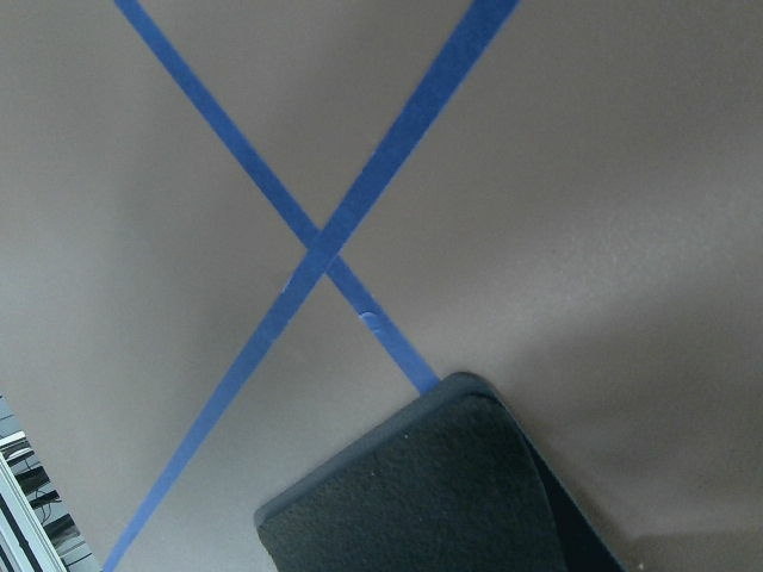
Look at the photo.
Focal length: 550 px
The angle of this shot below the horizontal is 48°.
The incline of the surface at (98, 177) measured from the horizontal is 0°.
